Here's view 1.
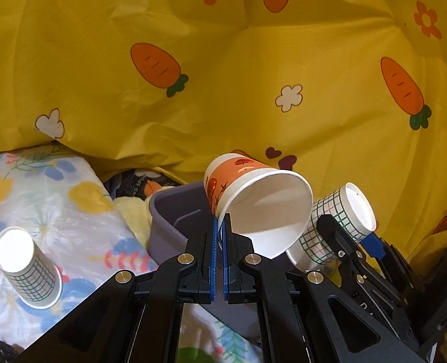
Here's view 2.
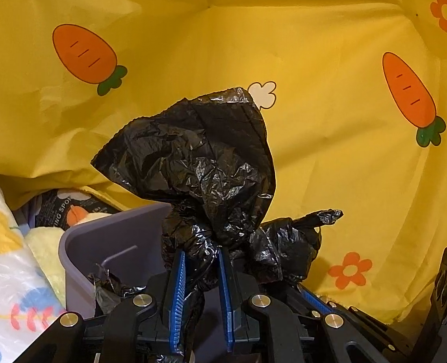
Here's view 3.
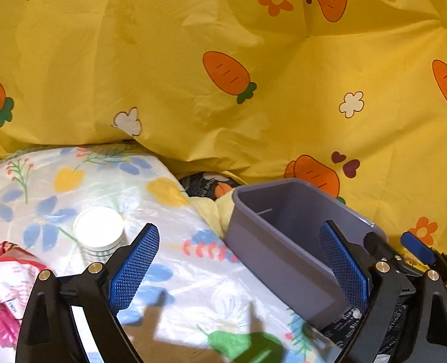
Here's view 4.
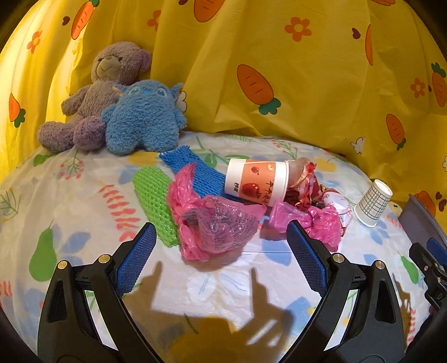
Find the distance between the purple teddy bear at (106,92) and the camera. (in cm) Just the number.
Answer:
34.5
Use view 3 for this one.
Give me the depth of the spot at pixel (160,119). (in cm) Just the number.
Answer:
39.2
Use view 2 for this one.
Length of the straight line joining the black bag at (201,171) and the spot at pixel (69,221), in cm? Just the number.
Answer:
33.6
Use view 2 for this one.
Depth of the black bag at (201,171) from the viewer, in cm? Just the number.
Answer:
11.4
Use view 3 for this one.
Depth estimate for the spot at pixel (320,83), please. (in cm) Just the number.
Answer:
42.9
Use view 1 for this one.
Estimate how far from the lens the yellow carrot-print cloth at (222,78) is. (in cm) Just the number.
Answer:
44.9
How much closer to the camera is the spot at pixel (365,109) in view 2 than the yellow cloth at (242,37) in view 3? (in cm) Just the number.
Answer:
5.3
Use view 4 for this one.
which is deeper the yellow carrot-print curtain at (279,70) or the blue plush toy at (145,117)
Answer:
yellow carrot-print curtain
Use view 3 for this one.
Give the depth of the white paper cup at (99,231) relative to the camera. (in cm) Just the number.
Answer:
16.3
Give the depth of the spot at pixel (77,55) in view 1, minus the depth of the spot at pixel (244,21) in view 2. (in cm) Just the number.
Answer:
-15.5
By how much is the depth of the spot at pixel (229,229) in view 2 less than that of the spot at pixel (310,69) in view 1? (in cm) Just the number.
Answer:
23.2
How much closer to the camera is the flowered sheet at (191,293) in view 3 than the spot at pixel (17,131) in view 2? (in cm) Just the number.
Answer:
4.5
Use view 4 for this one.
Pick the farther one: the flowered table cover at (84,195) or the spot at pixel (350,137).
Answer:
spot at pixel (350,137)
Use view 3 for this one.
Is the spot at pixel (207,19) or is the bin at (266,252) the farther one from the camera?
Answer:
spot at pixel (207,19)
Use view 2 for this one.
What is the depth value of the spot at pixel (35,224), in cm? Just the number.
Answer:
37.5
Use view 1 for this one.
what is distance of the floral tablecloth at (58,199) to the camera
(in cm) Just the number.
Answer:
21.9
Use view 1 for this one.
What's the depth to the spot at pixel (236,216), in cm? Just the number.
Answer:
16.0
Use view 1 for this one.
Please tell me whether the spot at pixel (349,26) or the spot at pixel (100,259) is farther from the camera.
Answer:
spot at pixel (349,26)
